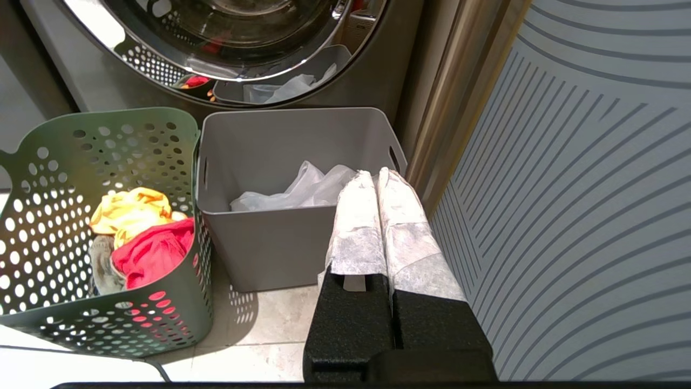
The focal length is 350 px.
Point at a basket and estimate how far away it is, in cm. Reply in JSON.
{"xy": [108, 146], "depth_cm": 66.6}
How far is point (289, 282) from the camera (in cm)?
72.4
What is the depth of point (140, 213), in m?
0.68
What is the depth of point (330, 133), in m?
0.75
